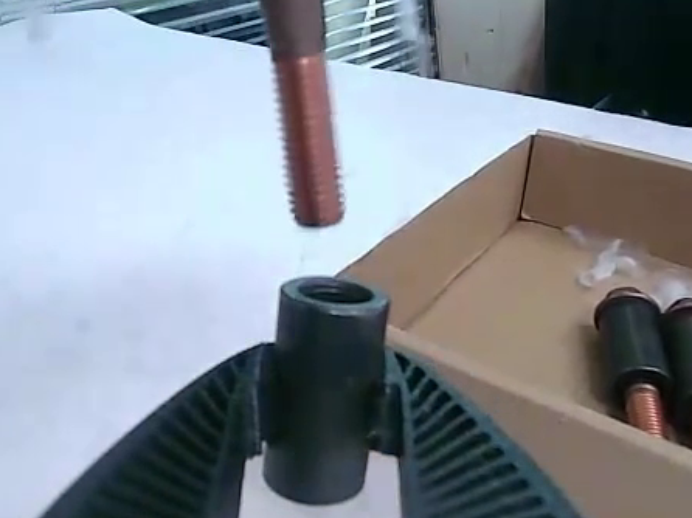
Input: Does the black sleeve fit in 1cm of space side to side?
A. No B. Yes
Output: A
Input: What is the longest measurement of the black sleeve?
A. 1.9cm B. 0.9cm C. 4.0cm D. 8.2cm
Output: C
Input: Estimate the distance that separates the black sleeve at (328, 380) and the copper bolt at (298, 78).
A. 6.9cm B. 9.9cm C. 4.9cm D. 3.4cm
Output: C
